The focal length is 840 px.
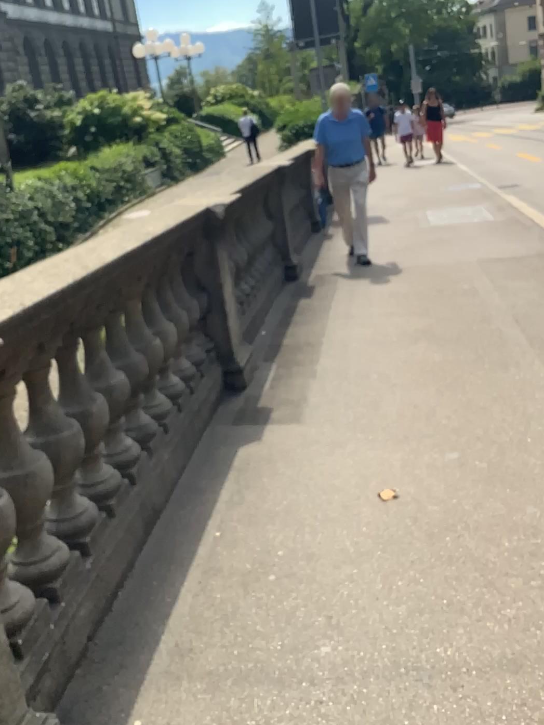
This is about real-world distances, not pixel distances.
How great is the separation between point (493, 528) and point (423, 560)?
1.00ft

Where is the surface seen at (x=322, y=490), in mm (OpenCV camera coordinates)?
(195, 496, 3325)

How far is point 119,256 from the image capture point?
2933mm

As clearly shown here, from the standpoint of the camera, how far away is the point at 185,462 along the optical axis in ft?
12.1

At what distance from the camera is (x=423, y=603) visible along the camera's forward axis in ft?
8.33

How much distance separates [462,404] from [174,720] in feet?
7.54

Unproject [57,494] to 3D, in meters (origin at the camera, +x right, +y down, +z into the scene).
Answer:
(-0.66, 0.41, 2.60)

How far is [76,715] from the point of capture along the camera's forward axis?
2.17m

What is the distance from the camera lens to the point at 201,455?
3.78 metres

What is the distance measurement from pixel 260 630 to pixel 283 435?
1502mm

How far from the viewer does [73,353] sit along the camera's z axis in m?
2.70

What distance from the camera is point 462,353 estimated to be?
4.69 metres

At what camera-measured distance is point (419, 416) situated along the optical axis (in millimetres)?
3938

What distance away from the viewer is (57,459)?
101 inches

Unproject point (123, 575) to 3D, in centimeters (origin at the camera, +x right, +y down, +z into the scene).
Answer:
(-49, 70, 281)

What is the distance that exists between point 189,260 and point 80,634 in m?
2.22
